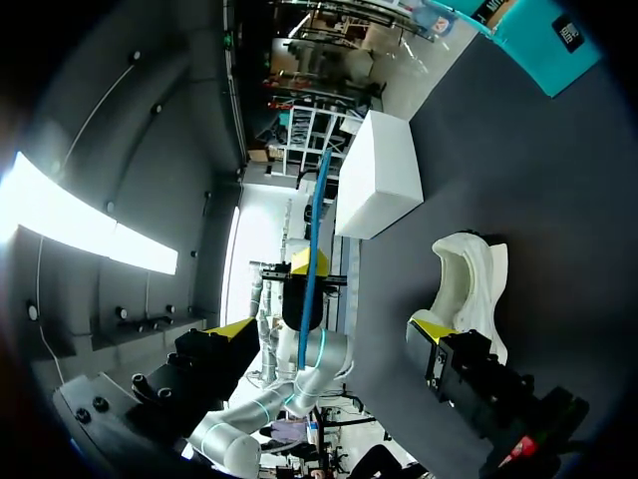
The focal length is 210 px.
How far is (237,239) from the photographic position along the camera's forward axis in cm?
461.9

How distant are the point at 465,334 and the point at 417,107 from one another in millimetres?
2530

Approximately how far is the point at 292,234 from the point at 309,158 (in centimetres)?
179.6

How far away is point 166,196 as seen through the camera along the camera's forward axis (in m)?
2.662

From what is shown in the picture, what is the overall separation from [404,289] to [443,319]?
0.280 metres

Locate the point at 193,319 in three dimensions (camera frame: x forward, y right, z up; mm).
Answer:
(3626, -3059, -1620)

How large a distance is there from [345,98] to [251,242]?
3646mm

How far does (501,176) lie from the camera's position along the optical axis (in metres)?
0.255

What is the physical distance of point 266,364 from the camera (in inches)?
61.83

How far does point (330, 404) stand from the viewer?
6.095ft

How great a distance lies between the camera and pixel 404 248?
0.576m

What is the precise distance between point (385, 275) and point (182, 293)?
4.614 meters

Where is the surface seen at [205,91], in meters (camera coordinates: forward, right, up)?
(2.264, -2.121, 2.553)

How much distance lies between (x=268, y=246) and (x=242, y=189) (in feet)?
5.500

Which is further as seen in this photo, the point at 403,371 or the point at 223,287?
the point at 223,287

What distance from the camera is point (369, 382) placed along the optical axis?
64.8 centimetres

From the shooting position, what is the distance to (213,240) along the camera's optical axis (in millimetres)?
4411

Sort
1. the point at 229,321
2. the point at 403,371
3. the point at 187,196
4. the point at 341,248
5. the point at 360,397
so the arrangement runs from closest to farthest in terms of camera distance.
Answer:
the point at 403,371, the point at 360,397, the point at 341,248, the point at 187,196, the point at 229,321

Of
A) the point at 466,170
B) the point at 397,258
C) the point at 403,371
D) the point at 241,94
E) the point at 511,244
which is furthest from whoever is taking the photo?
the point at 241,94

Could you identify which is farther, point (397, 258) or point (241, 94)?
point (241, 94)

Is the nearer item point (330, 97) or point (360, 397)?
point (360, 397)

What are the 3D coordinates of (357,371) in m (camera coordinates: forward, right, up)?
(0.775, 0.100, -0.537)

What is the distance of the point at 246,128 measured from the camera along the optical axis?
13.011ft
